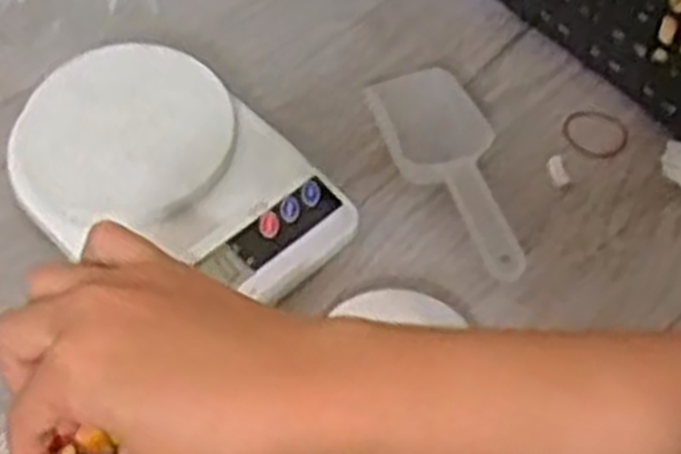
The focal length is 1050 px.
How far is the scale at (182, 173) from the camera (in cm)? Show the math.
Edge pixels: (45, 77), (285, 298)
True size ≈ 17.2 cm
Size in pixels = √((285 − 45)² + (298 − 77)²) = 326 px
Distance = focal length × true size ÷ size in pixels = 1050 × 17.2 ÷ 326 = 55.4 cm
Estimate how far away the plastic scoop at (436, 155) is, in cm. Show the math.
Edge pixels: (407, 74), (511, 282)
True size ≈ 12.6 cm
Size in pixels = √((511 − 407)² + (282 − 74)²) = 233 px
Distance = focal length × true size ÷ size in pixels = 1050 × 12.6 ÷ 233 = 56.8 cm
